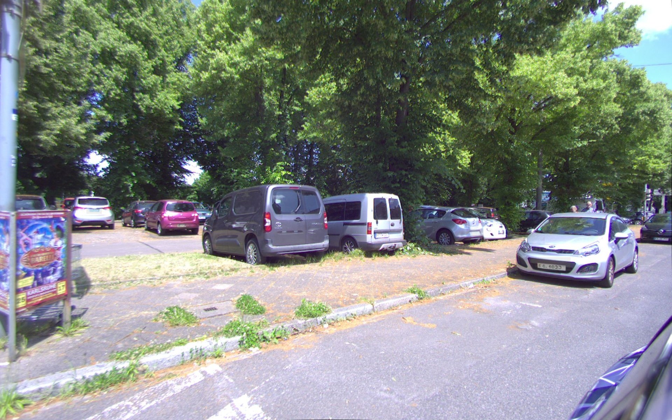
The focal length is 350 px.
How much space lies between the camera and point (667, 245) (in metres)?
14.8

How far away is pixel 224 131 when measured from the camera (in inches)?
823

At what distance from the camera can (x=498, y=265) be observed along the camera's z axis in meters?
8.62

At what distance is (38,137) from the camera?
498 inches

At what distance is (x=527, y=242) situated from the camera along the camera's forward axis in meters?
7.81

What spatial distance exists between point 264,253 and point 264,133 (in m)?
15.2

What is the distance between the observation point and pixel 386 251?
31.5ft

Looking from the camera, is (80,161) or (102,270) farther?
(80,161)

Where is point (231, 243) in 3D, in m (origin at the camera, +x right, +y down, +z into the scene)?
(-2.41, 0.86, 8.36)

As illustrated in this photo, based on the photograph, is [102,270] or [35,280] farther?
[102,270]

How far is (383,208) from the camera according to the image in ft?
33.4

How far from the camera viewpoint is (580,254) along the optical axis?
692 centimetres

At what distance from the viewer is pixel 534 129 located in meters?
18.7

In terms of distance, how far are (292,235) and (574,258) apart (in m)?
5.65

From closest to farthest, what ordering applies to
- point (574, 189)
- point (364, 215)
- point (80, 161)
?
point (364, 215), point (574, 189), point (80, 161)

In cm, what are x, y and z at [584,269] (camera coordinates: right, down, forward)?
(489, 119, 673)

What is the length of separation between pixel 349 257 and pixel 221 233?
10.8 ft

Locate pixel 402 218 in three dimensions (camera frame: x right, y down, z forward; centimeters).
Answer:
(199, 34, 972)

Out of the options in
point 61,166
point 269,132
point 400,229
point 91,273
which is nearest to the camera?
point 91,273

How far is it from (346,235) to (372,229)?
0.99 metres

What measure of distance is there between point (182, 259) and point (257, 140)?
14235 mm

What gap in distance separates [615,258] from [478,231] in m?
5.57

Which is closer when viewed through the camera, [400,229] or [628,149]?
[400,229]
